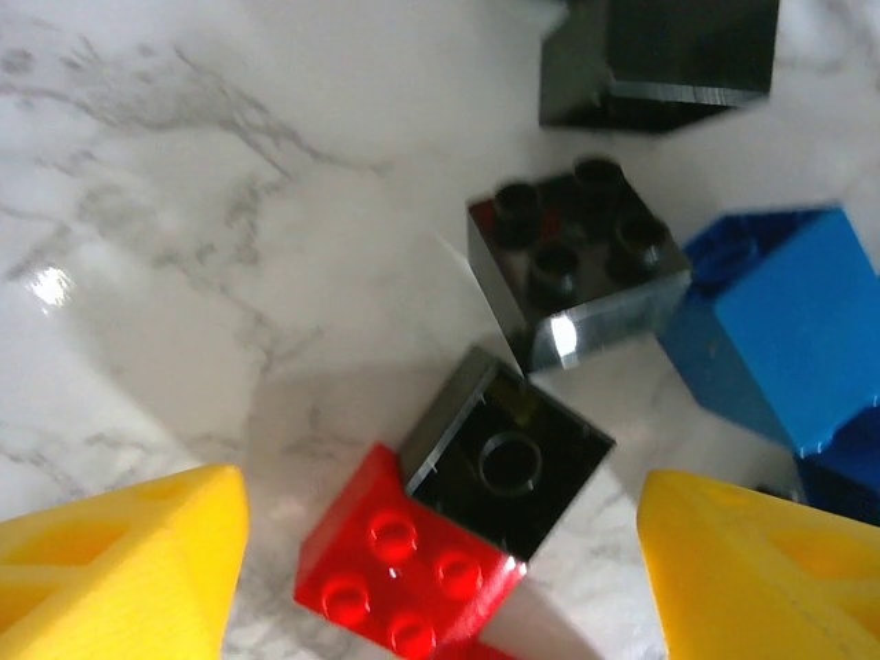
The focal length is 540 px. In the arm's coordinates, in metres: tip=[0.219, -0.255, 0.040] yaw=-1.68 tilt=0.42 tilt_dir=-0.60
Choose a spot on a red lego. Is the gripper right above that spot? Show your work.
Red lego: pixel (399, 576)
Where the gripper would land: (436, 479)
Gap right in the image: about -0.007 m
Gap up in the image: about -0.021 m
Image right, in the arm's axes = (cos(yaw), sin(yaw)) = (cos(-1.68), sin(-1.68)) = (-0.109, -0.994)
Image up, in the arm's axes = (-sin(yaw), cos(yaw)) = (0.994, -0.109)
Move = gap right * image right + gap up * image up = -0.007 * (-0.109, -0.994) + (-0.021) * (0.994, -0.109) = (-0.020, 0.009) m
Target = tip + move = (0.219, -0.255) + (-0.020, 0.009) = (0.199, -0.246) m
Length of the move = sqrt((-0.020)^2 + 0.009^2) = 0.022 m
Lined up (within 0.02 m)? 0.022 >= 0.02, so no
